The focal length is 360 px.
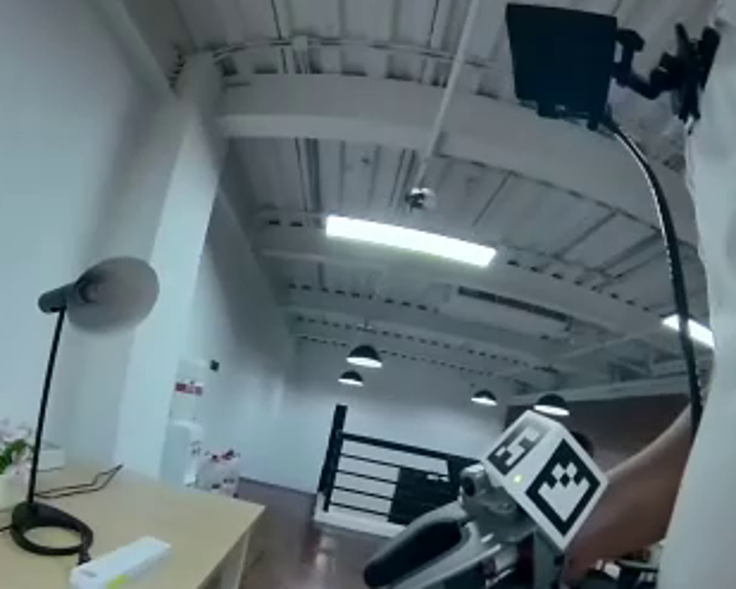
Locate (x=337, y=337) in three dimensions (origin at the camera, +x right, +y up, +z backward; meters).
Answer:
(-0.375, -0.529, -4.661)

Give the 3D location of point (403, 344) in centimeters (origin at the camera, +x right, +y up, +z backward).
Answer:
(46.1, -61.6, -476.5)

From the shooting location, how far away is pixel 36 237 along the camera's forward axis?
97.5 cm

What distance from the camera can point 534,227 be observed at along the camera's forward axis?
124.11 inches

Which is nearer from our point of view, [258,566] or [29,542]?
[29,542]

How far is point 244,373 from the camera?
3.767 m

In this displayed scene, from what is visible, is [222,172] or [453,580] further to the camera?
[222,172]

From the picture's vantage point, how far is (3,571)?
21.1 centimetres

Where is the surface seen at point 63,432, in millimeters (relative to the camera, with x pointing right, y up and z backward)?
(-1274, -517, -1085)

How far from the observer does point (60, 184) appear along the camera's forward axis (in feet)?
3.567

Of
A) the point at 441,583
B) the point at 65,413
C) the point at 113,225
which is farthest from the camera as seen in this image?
the point at 113,225

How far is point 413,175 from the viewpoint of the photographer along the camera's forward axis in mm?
2857

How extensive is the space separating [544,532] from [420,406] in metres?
4.530

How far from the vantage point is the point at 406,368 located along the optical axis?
468.4cm

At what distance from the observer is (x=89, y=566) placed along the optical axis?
0.281 metres

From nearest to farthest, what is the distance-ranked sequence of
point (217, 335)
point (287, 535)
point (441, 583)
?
point (441, 583) → point (287, 535) → point (217, 335)

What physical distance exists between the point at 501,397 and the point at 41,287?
16.069 feet

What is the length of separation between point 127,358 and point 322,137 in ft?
5.220

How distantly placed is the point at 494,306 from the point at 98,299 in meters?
4.074

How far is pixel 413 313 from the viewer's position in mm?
4726

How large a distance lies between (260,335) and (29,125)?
3.420 meters

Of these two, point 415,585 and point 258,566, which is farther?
point 258,566

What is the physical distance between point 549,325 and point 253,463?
3.816m
